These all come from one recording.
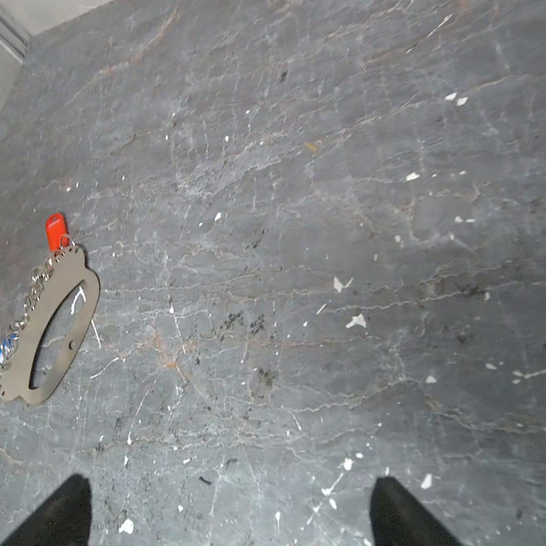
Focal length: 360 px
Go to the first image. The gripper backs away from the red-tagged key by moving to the right.
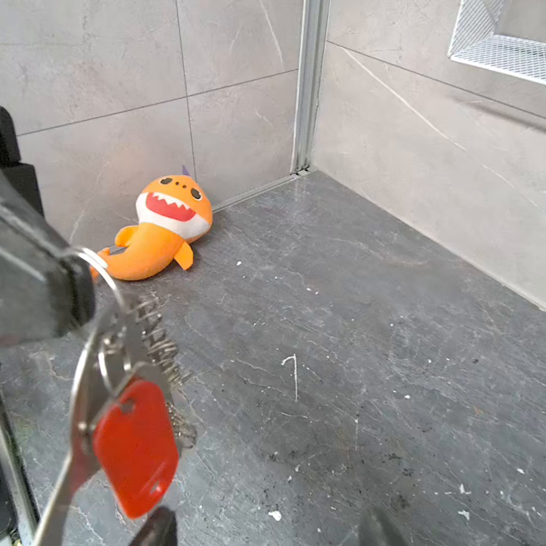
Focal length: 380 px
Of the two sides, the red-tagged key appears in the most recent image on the left.
